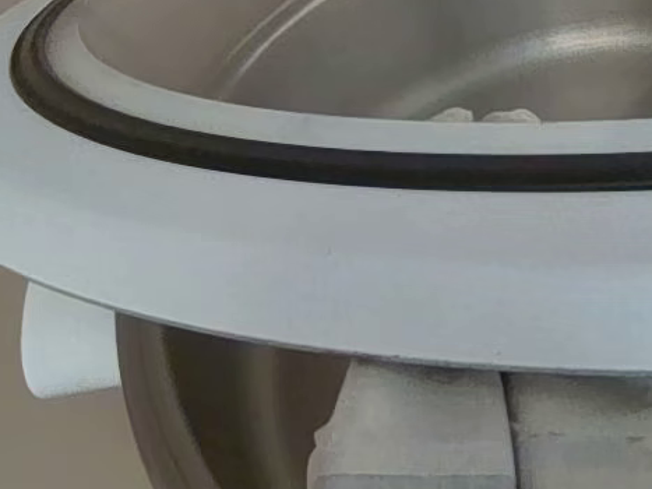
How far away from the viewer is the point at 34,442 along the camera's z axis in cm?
39.8

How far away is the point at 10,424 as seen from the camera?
1.335ft

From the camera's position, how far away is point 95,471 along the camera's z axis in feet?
1.251

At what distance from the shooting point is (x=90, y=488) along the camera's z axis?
0.377 meters
